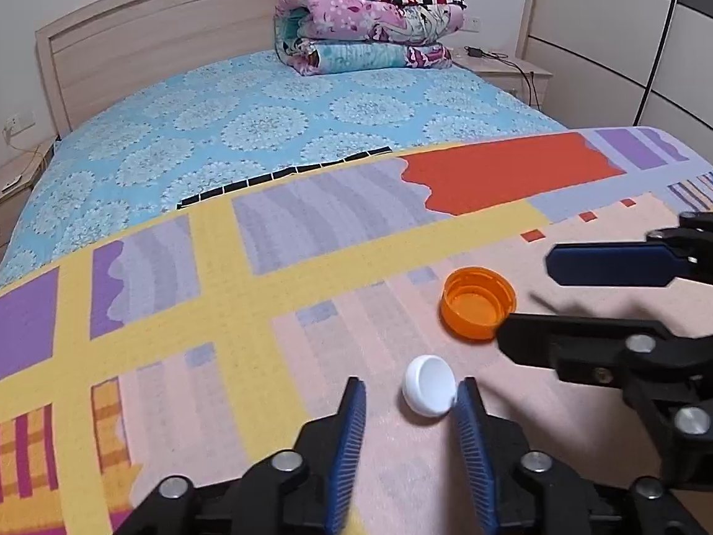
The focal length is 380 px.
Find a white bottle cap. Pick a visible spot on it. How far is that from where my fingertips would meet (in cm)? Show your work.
Where the fingertips would meet: at (409, 394), depth: about 13.1 cm
White bottle cap: at (429, 382), depth: about 12.4 cm
Ahead = object depth - fingertip depth = 12.4 - 13.1 = -0.7 cm
Right of the fingertips: about 0.7 cm
Down from the fingertips: about -0.6 cm
Total distance = sqrt(ahead^2 + right^2 + down^2) = sqrt((-0.7)^2 + 0.7^2 + (-0.6)^2) = 1.2 cm
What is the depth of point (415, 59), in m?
1.222
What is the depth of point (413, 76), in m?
1.158
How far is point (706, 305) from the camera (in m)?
0.180
